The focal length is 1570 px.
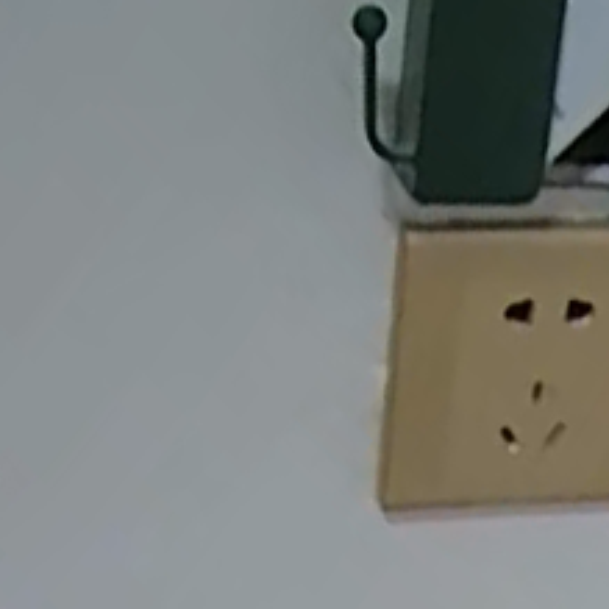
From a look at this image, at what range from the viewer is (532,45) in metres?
0.39

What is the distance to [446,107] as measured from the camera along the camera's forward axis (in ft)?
1.28

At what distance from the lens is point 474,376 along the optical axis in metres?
0.45

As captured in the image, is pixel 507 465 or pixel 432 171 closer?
pixel 432 171

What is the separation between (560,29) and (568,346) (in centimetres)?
10.0

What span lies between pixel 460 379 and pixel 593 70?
9.8 centimetres

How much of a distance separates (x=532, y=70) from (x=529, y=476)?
0.13 meters

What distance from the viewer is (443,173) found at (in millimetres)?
397

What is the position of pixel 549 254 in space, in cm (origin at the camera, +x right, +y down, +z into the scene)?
(6.7, -1.4, 43.4)

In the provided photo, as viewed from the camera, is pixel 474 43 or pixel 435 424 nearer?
pixel 474 43

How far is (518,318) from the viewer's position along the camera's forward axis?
17.32 inches

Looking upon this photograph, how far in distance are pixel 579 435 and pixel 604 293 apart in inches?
1.75

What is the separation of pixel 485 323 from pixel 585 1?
3.81 inches

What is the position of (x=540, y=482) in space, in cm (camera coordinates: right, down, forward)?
(7.0, 5.3, 46.4)

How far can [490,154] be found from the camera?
15.52 inches

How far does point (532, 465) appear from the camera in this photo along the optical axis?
0.46 m

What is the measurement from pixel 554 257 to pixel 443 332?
0.120ft

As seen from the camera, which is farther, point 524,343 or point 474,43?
point 524,343

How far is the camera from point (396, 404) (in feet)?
1.47

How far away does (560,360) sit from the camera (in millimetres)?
449

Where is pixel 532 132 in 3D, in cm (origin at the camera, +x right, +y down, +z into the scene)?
(5.6, -4.2, 39.3)
